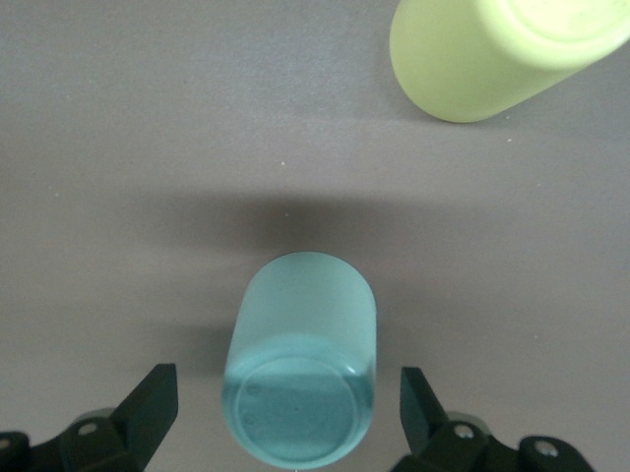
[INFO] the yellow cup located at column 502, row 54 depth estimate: 11.5 cm
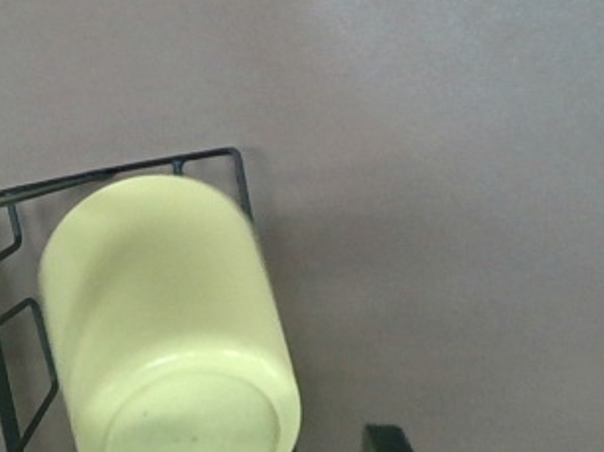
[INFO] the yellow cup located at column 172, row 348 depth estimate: 17.7 cm
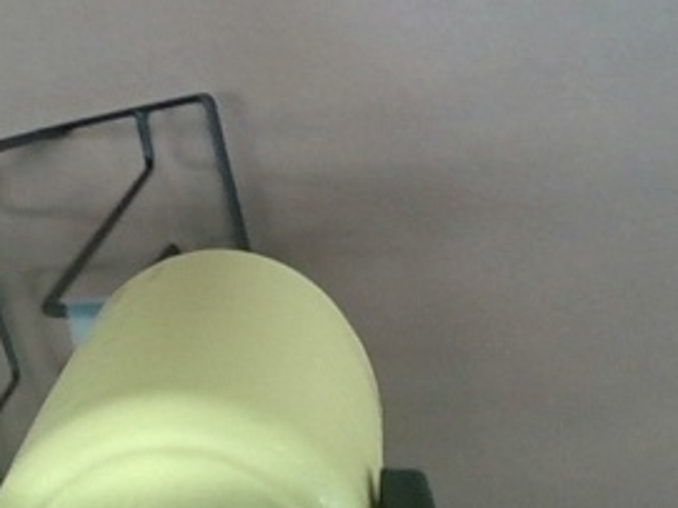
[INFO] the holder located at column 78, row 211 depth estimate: 36.7 cm
